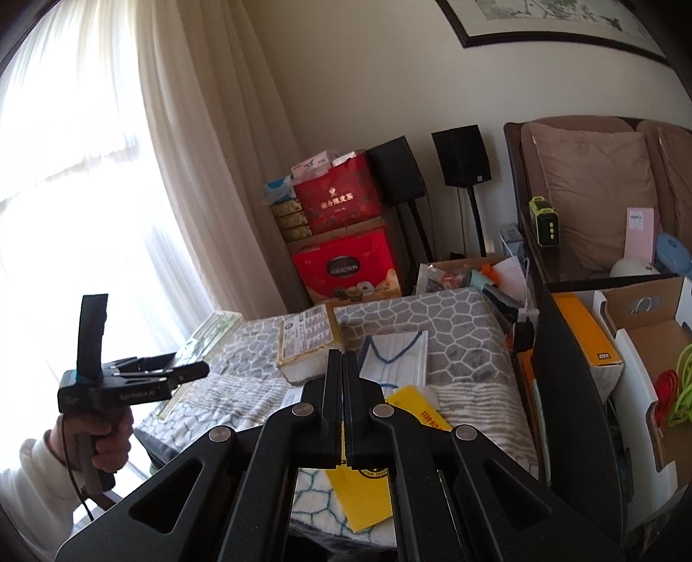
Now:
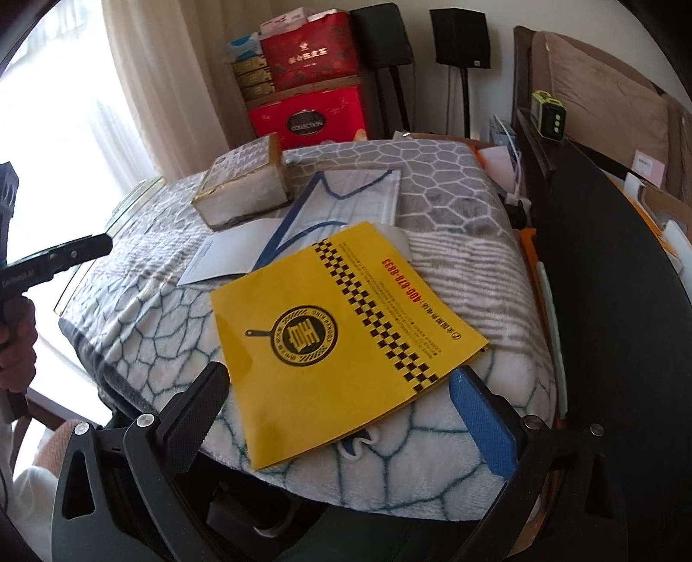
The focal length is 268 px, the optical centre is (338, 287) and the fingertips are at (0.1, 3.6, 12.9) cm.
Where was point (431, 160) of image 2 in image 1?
[450, 314]
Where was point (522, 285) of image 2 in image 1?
[509, 410]
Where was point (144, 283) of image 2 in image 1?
[238, 421]
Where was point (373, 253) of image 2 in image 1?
[415, 408]
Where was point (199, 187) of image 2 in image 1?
[278, 351]
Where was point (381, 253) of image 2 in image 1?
[420, 407]
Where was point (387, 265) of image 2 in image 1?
[424, 415]
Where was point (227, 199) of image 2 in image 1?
[305, 366]
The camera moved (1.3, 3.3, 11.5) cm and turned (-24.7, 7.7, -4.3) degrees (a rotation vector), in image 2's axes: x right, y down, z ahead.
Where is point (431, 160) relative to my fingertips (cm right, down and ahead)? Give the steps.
In image 1: (450, 314)
Lens distortion: too large to triangulate
Depth by eye ≈ 27.4 cm
Right of the camera ≈ 10.8 cm
Down from the camera ≈ -14.9 cm
From the fingertips = (right, down, depth) - fingertips = (10.8, -14.9, 27.4) - (0.1, 3.6, 12.9) = (10.7, -18.5, 14.5) cm
Between the fingers? no
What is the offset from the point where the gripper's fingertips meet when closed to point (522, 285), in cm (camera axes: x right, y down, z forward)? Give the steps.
In image 1: (509, 410)
Lens distortion: too large to triangulate
Depth by eye ≈ 14.2 cm
Right of the camera ≈ 11.8 cm
Down from the camera ≈ -0.1 cm
From the fingertips = (right, down, depth) - fingertips = (11.8, -0.1, 14.2) - (0.1, 3.6, 12.9) = (11.7, -3.7, 1.3) cm
Between the fingers? no
